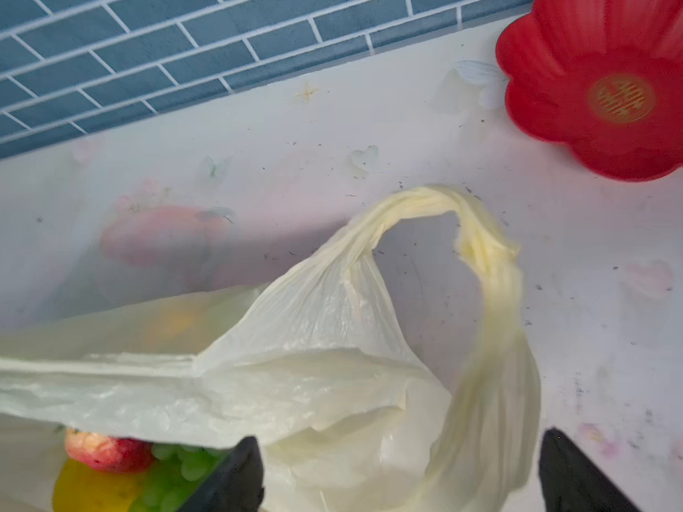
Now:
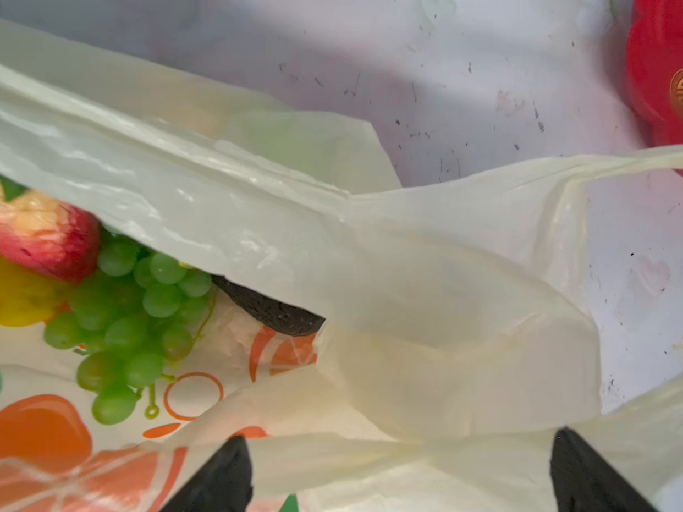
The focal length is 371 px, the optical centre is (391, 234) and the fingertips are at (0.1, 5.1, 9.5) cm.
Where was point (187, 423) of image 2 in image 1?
out of view
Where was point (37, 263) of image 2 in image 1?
[108, 467]
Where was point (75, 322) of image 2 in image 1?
[142, 503]
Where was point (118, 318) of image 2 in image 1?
[169, 490]
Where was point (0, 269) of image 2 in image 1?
[98, 478]
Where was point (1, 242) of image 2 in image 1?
[84, 460]
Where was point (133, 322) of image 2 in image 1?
[178, 490]
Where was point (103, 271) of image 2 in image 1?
[157, 458]
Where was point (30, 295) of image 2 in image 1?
[119, 490]
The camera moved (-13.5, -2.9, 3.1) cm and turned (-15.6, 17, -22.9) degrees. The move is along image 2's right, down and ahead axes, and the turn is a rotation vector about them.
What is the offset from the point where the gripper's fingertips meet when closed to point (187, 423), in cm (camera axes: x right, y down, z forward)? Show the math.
Same point in image 1: out of view, so can't triangulate
Depth by eye ≈ 23.8 cm
Right of the camera ≈ -13.2 cm
Down from the camera ≈ 11.3 cm
Offset = (right, down, depth) - fingertips = (-13.2, 11.3, 23.8) - (0.1, 5.1, 9.5) = (-13.3, 6.2, 14.3) cm
Between the fingers? no
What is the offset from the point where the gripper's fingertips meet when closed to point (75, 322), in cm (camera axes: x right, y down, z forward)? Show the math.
Same point in image 1: (142, 503)
Lens distortion: small
With the camera's turn undone = (142, 503) rotated by (15.6, -17, 22.9) degrees = (-103, 278)
Shift in x = -103 - 75 = -178 px
Pixels from centre = -103 - 391 = -494 px
Depth = (focal length * move right - pixels from centre * move ahead) / shift = (371 * (-13.5) - (-494) * 3.1) / (-178) = (-5008.5 - (-1531.4)) / (-178) = -3477.1 / (-178) = 19.5 cm
Right of the camera ≈ -16.7 cm
Down from the camera ≈ 4.3 cm
Offset = (right, down, depth) - fingertips = (-16.7, 4.3, 19.5) - (0.1, 5.1, 9.5) = (-16.8, -0.8, 10.0) cm
Between the fingers? no
